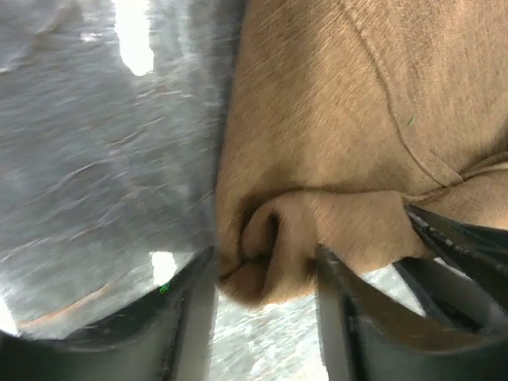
Query: Gripper needs to go left or right to reach the brown cloth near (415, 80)?
Result: right
Query: How far is it, along the gripper's heading, from the fingertips to the brown cloth? Round it.
Result: approx. 3 inches
